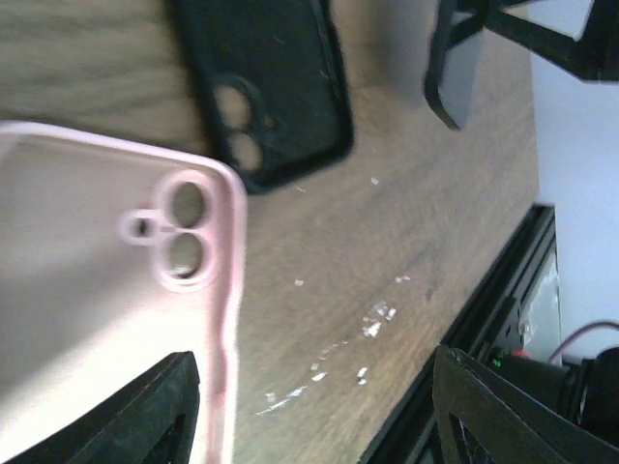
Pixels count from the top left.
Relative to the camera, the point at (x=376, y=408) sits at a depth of 23 cm.
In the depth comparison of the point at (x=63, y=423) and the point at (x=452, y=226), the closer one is the point at (x=63, y=423).
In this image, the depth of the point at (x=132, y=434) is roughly 6 cm.
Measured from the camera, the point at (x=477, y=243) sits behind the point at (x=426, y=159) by 8 cm.
